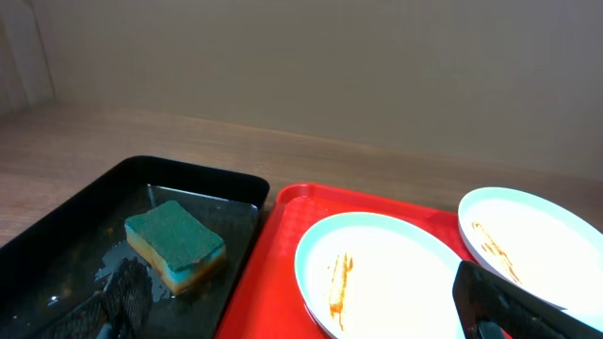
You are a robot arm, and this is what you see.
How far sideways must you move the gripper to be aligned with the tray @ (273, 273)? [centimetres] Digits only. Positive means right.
-2.9
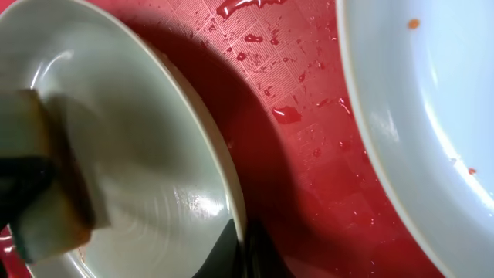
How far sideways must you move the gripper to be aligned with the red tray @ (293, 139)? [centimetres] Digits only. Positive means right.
1.7
